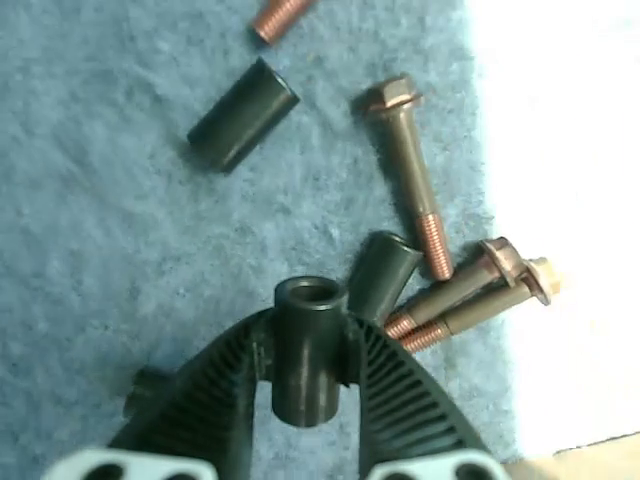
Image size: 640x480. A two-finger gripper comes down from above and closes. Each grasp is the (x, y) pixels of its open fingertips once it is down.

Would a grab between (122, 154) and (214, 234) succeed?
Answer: No

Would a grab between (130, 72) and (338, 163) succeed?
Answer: Yes

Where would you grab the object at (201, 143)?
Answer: [[194, 70], [288, 162]]

